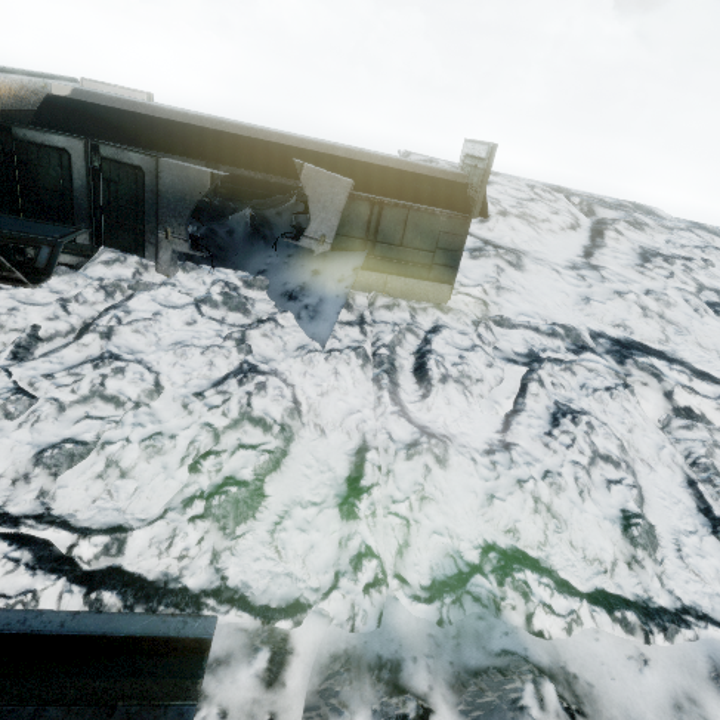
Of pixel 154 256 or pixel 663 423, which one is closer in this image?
pixel 663 423

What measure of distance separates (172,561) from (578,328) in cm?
1161

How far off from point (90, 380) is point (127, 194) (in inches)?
207

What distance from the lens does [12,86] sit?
1092cm

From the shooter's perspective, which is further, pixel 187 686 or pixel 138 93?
pixel 138 93

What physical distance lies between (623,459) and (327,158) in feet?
31.8

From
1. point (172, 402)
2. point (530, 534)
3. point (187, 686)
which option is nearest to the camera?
point (187, 686)

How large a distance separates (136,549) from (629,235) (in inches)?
933

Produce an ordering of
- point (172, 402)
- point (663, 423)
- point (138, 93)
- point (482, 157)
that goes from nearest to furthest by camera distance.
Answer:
point (172, 402) < point (663, 423) < point (482, 157) < point (138, 93)

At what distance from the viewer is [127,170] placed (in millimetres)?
10883

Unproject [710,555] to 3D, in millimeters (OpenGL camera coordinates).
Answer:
(5834, -3232, -7574)

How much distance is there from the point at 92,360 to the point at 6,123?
6424 mm

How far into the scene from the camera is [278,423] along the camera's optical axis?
8108 mm

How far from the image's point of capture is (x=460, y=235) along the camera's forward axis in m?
12.0

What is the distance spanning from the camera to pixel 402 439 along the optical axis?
27.3 ft

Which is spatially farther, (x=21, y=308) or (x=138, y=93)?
(x=138, y=93)

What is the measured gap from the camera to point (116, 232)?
1162 centimetres

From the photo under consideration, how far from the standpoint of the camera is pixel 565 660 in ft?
19.0

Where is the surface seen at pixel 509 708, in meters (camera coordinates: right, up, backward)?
(1.52, -3.50, -4.83)

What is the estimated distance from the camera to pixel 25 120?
38.0 feet

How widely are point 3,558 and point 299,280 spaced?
7605 millimetres

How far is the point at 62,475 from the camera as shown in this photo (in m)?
6.80

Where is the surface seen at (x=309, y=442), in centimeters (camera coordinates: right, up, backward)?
(-81, -137, -810)
